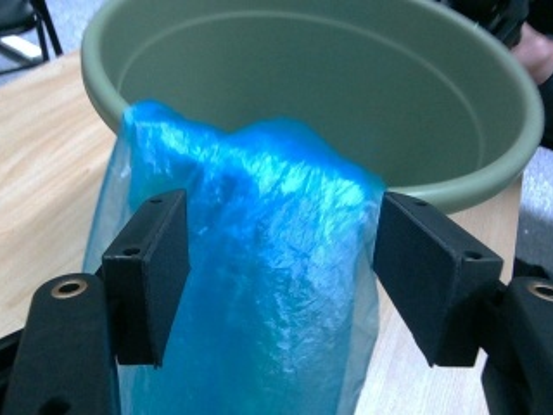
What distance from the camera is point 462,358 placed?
0.08 m

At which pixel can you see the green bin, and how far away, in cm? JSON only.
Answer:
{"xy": [315, 78], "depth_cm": 28.4}

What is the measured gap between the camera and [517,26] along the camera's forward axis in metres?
0.29

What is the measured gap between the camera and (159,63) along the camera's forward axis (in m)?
0.24

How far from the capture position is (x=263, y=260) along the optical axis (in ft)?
0.37

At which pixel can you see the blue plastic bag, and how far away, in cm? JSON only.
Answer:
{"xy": [254, 260], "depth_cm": 11.5}

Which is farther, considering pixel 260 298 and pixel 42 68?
pixel 42 68

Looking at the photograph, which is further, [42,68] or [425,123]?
[42,68]

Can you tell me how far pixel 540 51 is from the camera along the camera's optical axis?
1.070 ft

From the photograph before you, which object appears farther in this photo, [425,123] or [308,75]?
[308,75]

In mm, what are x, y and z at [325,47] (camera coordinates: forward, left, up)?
(275, -35, 116)

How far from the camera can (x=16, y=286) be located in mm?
283

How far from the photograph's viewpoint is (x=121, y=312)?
0.07 metres

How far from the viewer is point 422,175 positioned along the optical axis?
24.6 centimetres

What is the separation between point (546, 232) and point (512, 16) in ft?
4.03

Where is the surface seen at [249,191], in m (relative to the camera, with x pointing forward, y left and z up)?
(0.114, 0.008, 0.005)

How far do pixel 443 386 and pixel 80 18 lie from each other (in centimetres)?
211.0

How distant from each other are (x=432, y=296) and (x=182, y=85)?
22.4 centimetres

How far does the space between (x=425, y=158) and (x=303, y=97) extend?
10.1cm
